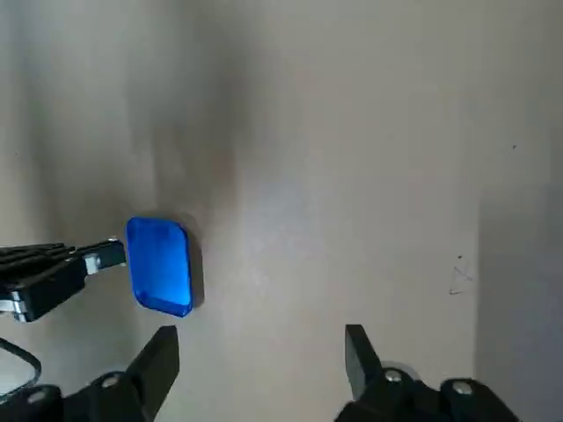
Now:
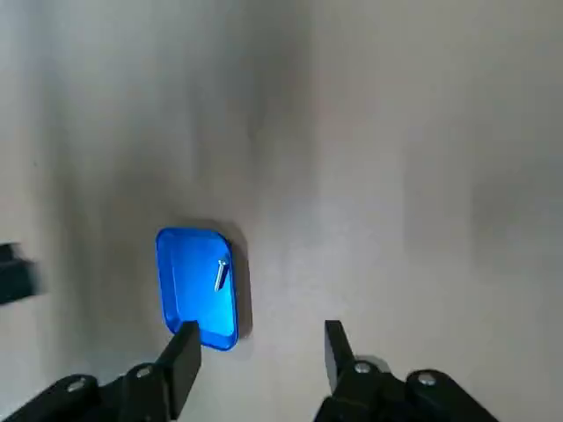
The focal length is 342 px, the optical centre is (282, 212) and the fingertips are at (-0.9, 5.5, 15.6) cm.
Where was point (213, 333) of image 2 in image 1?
[171, 302]
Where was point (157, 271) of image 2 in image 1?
[127, 253]
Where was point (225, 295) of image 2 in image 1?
[183, 274]
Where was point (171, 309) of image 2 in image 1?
[139, 285]
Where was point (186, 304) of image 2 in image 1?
[152, 281]
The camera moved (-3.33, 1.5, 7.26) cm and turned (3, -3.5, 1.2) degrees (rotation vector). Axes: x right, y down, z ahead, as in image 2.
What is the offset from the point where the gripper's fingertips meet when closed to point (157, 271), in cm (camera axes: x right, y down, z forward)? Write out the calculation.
Same point in image 1: (127, 253)
Lens distortion: small
With the camera's turn undone = (127, 253) rotated by (-3, 3.5, -1.2) degrees = (151, 273)
Disparity in x = 151 − 157 = -6 px, too small to triangulate
Depth by eye ≈ 32.7 cm
Right of the camera ≈ -12.1 cm
Down from the camera ≈ 5.7 cm
Offset = (right, down, depth) − fingertips = (-12.1, 5.7, 32.7) − (-0.9, 5.5, 15.6) = (-11.2, 0.2, 17.1) cm
Between the fingers? no
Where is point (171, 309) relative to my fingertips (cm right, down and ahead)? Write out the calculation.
Same point in image 1: (139, 285)
Lens distortion: small
With the camera's turn undone = (139, 285) rotated by (-3, 3.5, -1.2) degrees = (163, 305)
Disparity in x = 163 − 171 = -8 px, too small to triangulate
Depth by eye ≈ 33.1 cm
Right of the camera ≈ -10.9 cm
Down from the camera ≈ 9.4 cm
Offset = (right, down, depth) − fingertips = (-10.9, 9.4, 33.1) − (-0.9, 5.5, 15.6) = (-10.0, 3.9, 17.5) cm
Between the fingers? no
